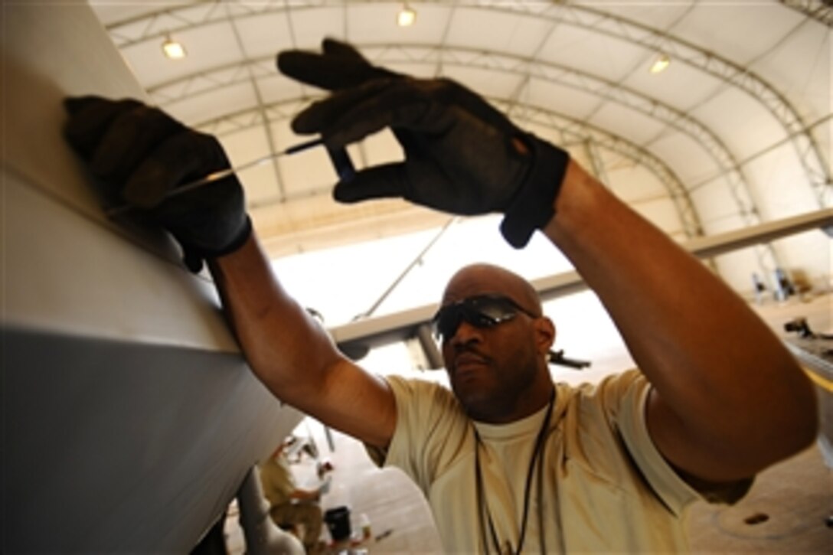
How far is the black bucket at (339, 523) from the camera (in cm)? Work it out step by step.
Edges: (339, 506), (339, 542)
Physical size ≈ 37.9 cm
Apparent size = 542 - 506 = 36 px
Focal length ≈ 460 px
Distance from the camera = focal length × physical size / apparent size = 460 × 37.9 / 36 = 484.3 cm
